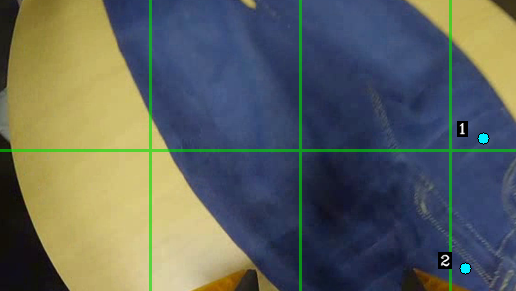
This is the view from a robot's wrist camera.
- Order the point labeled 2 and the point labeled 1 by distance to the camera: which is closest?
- The point labeled 2 is closer.
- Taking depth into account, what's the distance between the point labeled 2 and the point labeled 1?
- It's about 0.147 m.
